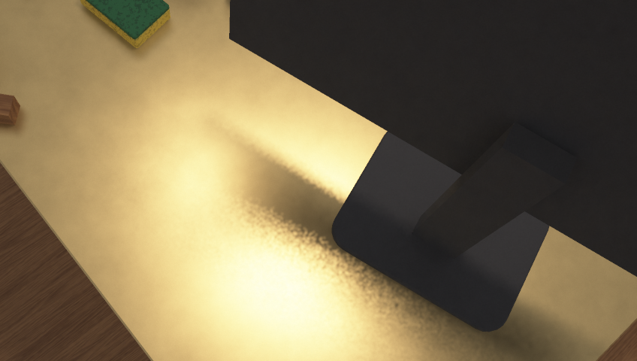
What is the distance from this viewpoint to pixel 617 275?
2.675ft

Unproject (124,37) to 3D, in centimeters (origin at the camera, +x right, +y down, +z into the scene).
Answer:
(-22.7, -16.8, 82.1)

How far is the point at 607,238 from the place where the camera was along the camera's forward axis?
624 millimetres

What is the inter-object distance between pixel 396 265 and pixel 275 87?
25.3 centimetres

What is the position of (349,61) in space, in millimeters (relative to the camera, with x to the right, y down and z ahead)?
(27, -101, 597)

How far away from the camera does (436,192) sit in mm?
807

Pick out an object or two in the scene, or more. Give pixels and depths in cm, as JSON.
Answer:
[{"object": "monitor", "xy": [480, 119], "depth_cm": 56.8}]

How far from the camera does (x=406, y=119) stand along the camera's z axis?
0.630 meters

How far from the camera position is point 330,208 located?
31.30 inches

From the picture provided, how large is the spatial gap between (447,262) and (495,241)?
0.064m

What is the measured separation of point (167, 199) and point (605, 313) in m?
0.511

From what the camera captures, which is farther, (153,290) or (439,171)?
(439,171)

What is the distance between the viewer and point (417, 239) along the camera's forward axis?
78.6cm

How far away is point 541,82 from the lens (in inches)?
19.21

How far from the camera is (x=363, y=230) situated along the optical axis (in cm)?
78.1

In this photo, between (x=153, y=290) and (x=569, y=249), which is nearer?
(x=153, y=290)

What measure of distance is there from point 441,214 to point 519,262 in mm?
153

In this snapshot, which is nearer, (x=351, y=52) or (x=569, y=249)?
(x=351, y=52)
